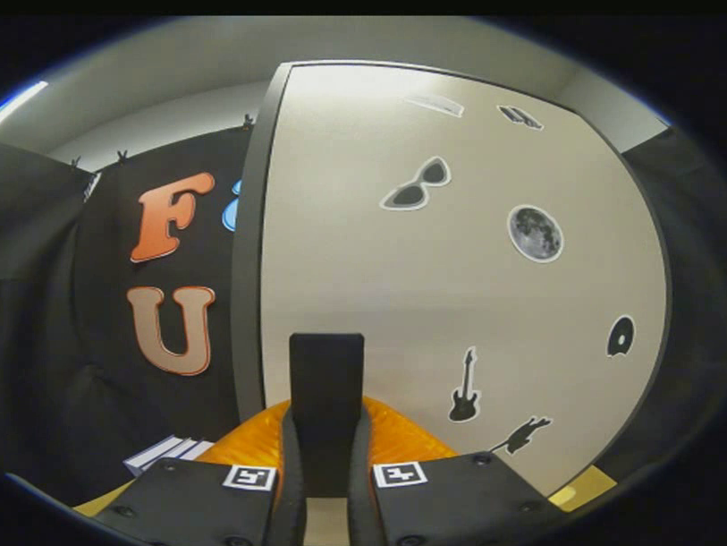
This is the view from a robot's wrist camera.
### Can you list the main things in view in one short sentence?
I can see a pale panel with stickers of sunglasses, a moon and a guitar, a black upright block between my orange fingers, black cloth, and the letters F and U.

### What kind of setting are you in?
You are indoors, in a space lined with black cloth.

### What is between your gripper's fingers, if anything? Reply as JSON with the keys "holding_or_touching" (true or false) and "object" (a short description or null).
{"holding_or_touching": true, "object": "black upright block"}

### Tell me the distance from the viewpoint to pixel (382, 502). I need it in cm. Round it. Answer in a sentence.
From where the picture was taken, pixel (382, 502) is about 5cm away.

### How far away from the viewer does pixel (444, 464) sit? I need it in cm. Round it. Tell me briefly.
The picture puts pixel (444, 464) at a depth of 7cm.

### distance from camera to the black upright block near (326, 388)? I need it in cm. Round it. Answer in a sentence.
Along the camera's viewing axis, the black upright block near (326, 388) is 11cm out.

